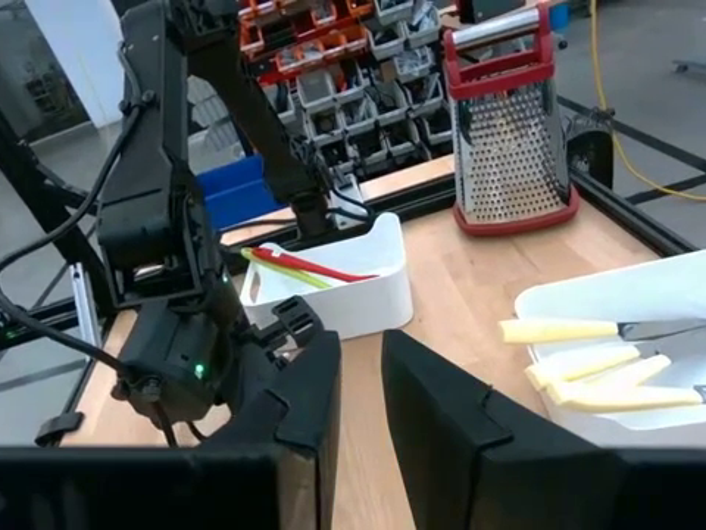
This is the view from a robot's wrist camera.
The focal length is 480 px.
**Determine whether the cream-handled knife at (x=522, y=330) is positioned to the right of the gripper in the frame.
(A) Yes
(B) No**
A

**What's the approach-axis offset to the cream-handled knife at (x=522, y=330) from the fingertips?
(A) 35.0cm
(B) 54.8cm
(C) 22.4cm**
C

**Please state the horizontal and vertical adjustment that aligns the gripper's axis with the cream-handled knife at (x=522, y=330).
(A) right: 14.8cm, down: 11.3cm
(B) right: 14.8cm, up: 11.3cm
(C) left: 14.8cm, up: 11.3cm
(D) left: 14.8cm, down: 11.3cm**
A

